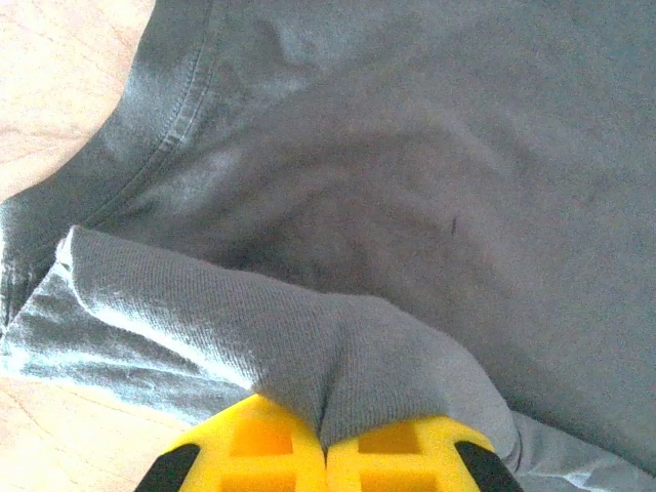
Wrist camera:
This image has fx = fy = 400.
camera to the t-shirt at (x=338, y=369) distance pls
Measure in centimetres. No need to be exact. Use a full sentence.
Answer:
The scene depth at the t-shirt at (x=338, y=369) is 7 centimeters.
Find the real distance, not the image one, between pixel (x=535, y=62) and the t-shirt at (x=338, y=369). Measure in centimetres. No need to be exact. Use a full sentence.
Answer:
Between pixel (x=535, y=62) and the t-shirt at (x=338, y=369), the distance is 21 centimeters.
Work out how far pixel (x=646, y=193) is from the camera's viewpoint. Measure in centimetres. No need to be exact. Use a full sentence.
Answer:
Measured from the camera, pixel (x=646, y=193) is 24 centimeters away.
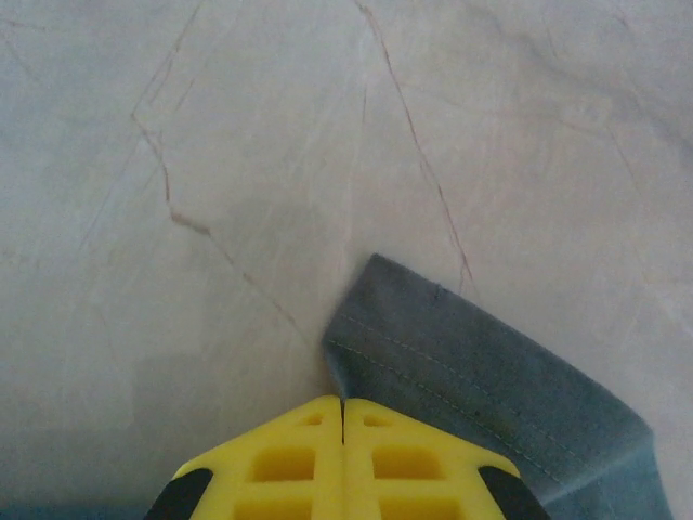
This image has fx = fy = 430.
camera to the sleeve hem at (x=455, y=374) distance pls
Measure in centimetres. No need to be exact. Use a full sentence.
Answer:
The scene depth at the sleeve hem at (x=455, y=374) is 10 centimeters.
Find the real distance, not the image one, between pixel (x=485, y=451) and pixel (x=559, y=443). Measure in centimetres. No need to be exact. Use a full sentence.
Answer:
Between pixel (x=485, y=451) and pixel (x=559, y=443), the distance is 4 centimeters.
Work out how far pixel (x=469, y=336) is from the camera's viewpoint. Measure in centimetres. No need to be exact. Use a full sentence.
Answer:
Measured from the camera, pixel (x=469, y=336) is 10 centimeters away.
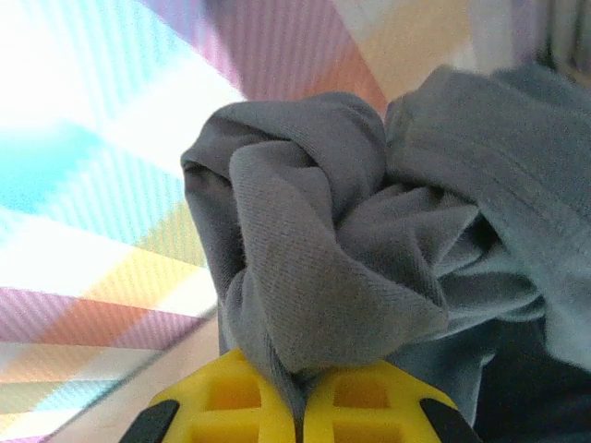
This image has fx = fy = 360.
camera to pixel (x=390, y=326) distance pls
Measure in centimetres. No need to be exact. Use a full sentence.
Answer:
The scene depth at pixel (x=390, y=326) is 7 centimeters.
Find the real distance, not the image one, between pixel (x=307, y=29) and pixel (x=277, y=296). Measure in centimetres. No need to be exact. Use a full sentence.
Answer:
Between pixel (x=307, y=29) and pixel (x=277, y=296), the distance is 25 centimeters.
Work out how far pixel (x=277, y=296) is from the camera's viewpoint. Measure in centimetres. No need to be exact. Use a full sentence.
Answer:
Measured from the camera, pixel (x=277, y=296) is 6 centimeters away.
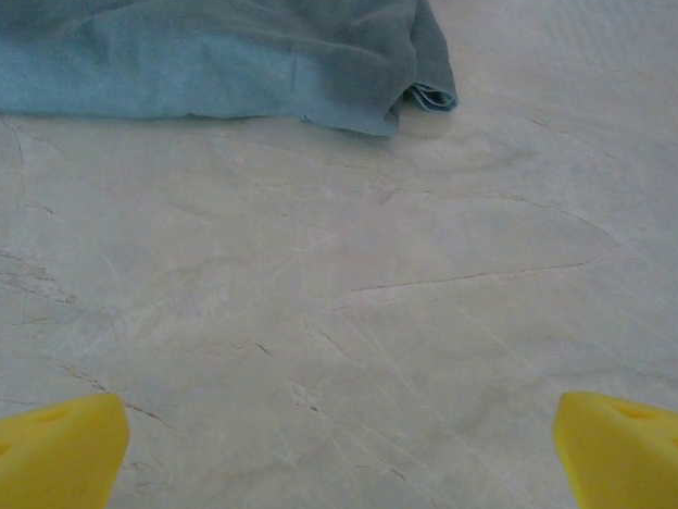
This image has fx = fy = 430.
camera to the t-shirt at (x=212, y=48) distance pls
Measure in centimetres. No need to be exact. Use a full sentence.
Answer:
The scene depth at the t-shirt at (x=212, y=48) is 19 centimeters.
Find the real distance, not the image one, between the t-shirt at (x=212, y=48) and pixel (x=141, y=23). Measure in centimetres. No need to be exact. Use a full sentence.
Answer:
Between the t-shirt at (x=212, y=48) and pixel (x=141, y=23), the distance is 3 centimeters.
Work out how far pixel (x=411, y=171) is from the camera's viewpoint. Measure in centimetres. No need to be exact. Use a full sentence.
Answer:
Measured from the camera, pixel (x=411, y=171) is 21 centimeters away.
